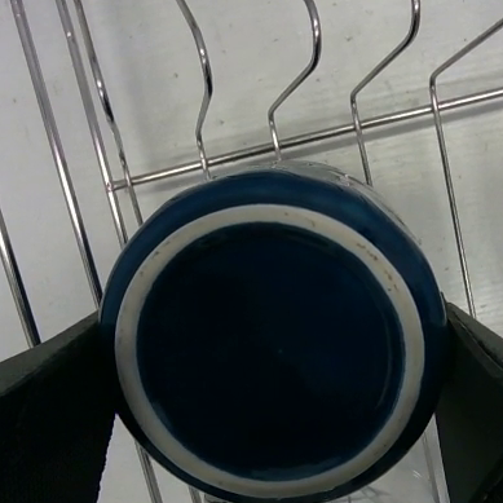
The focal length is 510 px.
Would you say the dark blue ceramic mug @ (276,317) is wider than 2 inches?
Yes
